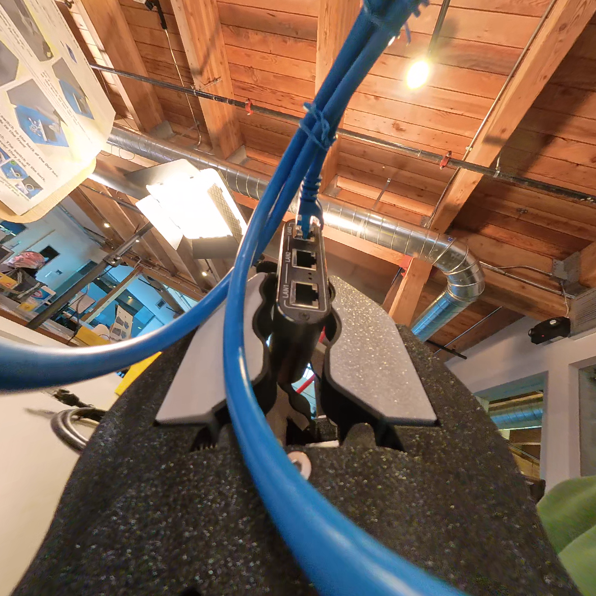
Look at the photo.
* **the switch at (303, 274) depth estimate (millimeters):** 115
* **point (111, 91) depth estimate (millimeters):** 3386
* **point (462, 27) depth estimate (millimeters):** 1571
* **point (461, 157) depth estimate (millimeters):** 2102
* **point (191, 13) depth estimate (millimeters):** 1960
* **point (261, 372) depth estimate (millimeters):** 74
